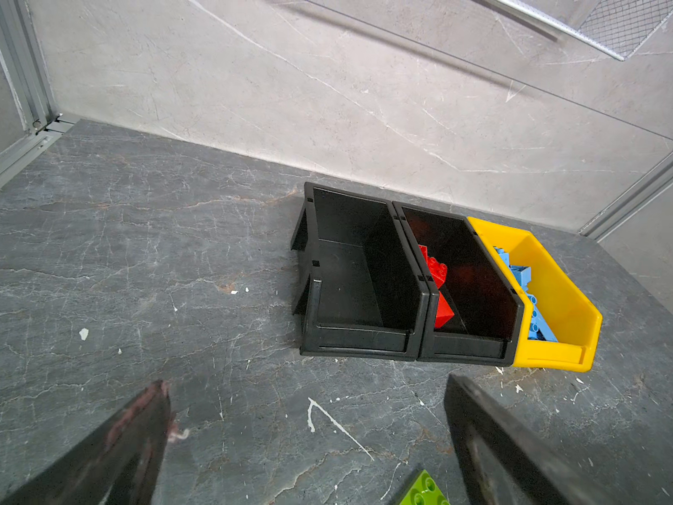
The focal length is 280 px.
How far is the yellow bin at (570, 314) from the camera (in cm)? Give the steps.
Real span ≈ 18.3 cm
Opposite edges: (523, 230), (566, 369)
Apparent span = √((566 - 523)² + (369 - 230)²) = 145 px
Depth = focal length · real span / apparent span = 280 · 18.3 / 145 = 35.3 cm
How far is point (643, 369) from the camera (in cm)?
41.6
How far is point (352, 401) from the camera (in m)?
0.265
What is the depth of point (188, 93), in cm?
45.8
